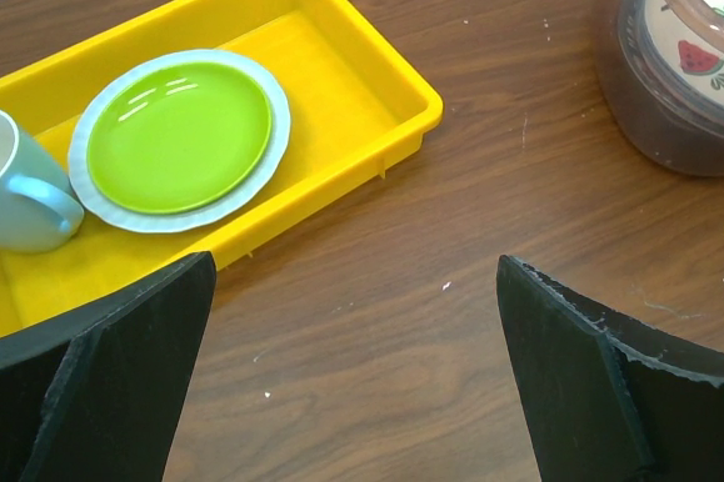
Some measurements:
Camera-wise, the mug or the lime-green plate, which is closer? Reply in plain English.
The mug, it seems.

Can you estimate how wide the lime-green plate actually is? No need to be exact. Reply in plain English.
That'd be about 15cm.

